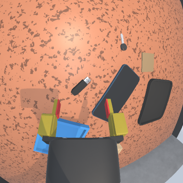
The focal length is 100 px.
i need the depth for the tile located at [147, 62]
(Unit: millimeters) 267 mm, roughly.
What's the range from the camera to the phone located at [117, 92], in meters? 0.259 m.
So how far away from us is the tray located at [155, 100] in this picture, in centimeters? Looks like 33.8 cm.
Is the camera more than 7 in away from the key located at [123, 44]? yep
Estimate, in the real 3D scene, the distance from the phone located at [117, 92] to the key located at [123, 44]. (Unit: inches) Around 4.9 in.
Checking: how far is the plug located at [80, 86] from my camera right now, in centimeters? About 22.2 cm.
